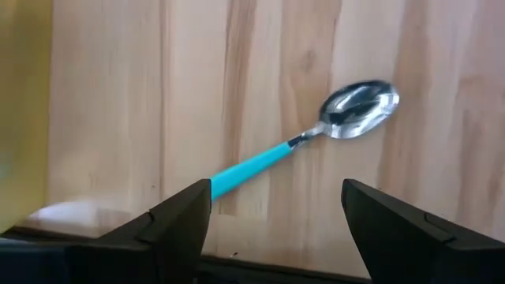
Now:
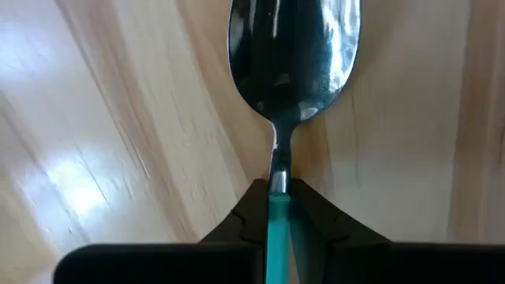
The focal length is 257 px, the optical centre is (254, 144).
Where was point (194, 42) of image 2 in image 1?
[282, 60]
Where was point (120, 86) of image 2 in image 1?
[238, 68]
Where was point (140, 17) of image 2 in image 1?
[262, 43]
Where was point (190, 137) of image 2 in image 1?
[261, 102]
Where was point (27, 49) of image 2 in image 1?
[200, 39]
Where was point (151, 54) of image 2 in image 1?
[260, 59]
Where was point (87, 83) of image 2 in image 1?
[221, 62]
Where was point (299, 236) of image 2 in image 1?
on the gripper
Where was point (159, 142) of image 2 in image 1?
[244, 101]
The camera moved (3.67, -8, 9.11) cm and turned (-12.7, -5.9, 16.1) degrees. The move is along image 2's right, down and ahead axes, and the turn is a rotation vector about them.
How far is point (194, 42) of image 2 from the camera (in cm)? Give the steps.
Match in image 1: (282, 60)
Lens distortion: small
Corrected for the turn = (282, 60) rotated by (12.7, 5.9, -16.1) degrees = (277, -19)
Shift in x = 277 - 194 = 83 px
Pixels from centre = 277 - 254 = 23 px
Depth = (focal length * move right - pixels from centre * move ahead) / shift = (257 * 3.67 - 23 * 9.11) / 83 = (943.19 - 209.53) / 83 = 733.66 / 83 = 8.8 cm
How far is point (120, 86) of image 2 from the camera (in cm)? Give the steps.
Match in image 1: (238, 68)
Lens distortion: small
Corrected for the turn = (238, 68) rotated by (12.7, 5.9, -16.1) degrees = (233, 7)
Shift in x = 233 - 120 = 113 px
Pixels from centre = 233 - 254 = -21 px
Depth = (focal length * move right - pixels from centre * move ahead) / shift = (257 * 3.67 - (-21) * 9.11) / 113 = (943.19 - (-191.31)) / 113 = 1134.5 / 113 = 10.0 cm
